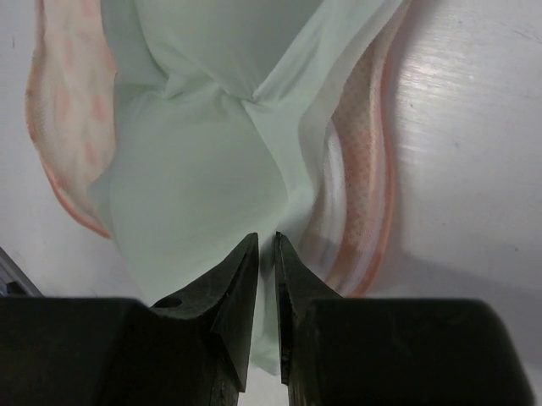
Looking at the gripper, is the bra at (x=195, y=169) off to its left or its right?
Left
